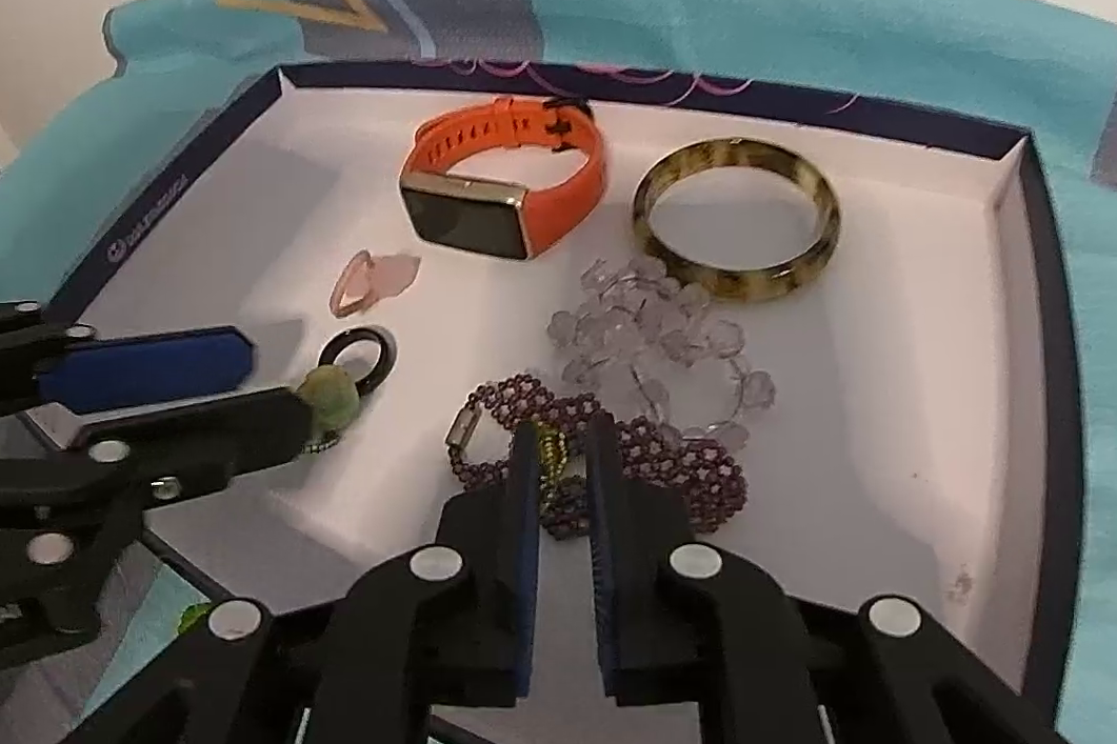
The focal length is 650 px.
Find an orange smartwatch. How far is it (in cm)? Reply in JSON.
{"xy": [501, 189], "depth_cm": 17.8}
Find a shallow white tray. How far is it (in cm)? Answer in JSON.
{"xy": [923, 395], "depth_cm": 14.0}
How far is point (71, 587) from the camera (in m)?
0.067
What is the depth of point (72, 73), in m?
0.597
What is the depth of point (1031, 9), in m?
0.181
